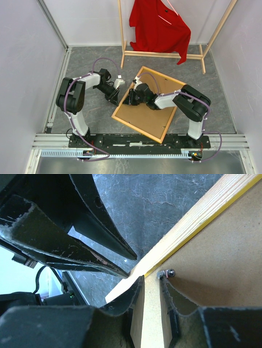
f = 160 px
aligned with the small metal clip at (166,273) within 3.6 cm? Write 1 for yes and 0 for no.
1
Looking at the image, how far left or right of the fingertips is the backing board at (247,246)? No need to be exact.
right by 6 cm
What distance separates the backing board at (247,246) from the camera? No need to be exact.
10 cm
